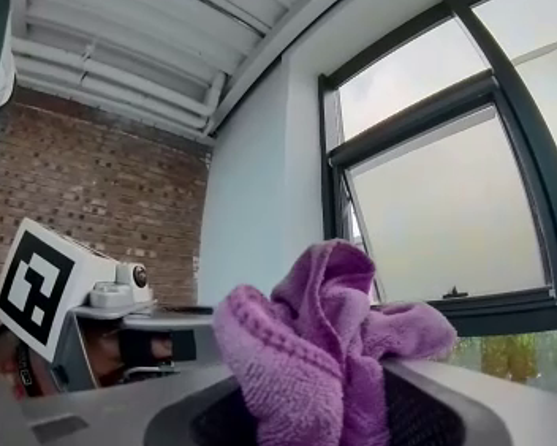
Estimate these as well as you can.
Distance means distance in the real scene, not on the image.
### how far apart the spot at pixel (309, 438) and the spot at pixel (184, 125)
~209.3 cm

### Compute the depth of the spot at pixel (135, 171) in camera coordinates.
The spot at pixel (135, 171) sits about 167.9 cm away.

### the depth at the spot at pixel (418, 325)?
I'd estimate 8.5 cm.

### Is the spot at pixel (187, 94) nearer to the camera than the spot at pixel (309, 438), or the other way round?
The spot at pixel (309, 438) is nearer.

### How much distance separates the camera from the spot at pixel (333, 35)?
Close to 111.6 cm.

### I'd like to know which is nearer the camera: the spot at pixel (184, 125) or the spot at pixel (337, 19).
The spot at pixel (337, 19).

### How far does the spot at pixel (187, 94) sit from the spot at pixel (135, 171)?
That's roughly 70.6 cm.

